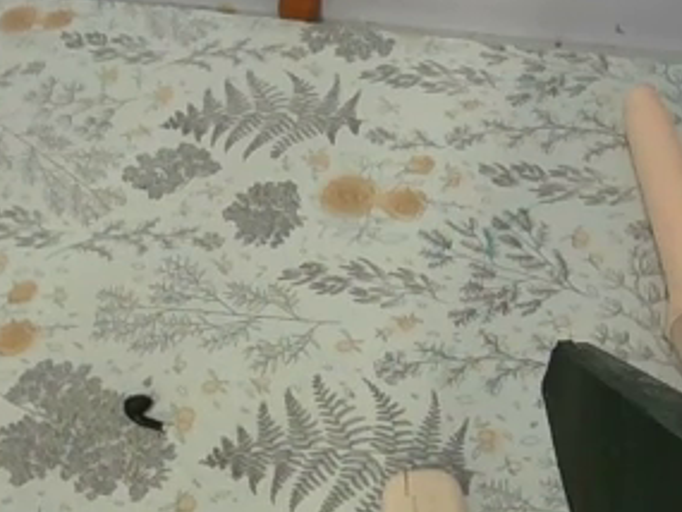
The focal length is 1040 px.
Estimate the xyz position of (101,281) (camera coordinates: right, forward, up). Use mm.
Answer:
(-168, 713, -17)

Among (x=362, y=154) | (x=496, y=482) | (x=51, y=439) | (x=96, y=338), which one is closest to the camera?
(x=496, y=482)

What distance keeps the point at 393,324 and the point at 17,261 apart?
0.907 ft

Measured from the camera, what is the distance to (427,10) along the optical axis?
85.3cm

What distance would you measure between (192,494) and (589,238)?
305mm

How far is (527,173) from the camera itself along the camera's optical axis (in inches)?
28.90

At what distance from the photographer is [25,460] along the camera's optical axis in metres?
0.630

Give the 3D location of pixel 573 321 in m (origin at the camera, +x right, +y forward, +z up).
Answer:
(0.143, 0.658, -0.041)

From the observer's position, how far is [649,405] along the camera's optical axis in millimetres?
116

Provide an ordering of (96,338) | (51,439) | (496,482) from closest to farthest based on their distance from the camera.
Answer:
(496,482)
(51,439)
(96,338)

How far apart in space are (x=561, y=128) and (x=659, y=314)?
0.172 m

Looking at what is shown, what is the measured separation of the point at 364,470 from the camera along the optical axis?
604mm

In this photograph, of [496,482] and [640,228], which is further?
[640,228]

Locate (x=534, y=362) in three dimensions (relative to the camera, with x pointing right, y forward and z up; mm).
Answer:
(116, 642, -65)

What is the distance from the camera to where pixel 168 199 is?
75.5 cm

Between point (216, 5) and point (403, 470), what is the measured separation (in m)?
0.484

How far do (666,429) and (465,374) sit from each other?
1.745 ft

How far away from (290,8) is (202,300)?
0.978 ft

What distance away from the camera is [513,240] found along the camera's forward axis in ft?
2.291

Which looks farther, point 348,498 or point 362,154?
point 362,154

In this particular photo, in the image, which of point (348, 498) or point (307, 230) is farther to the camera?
point (307, 230)

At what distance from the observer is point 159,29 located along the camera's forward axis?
2.902ft

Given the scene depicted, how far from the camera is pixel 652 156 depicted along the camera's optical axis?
0.697 meters
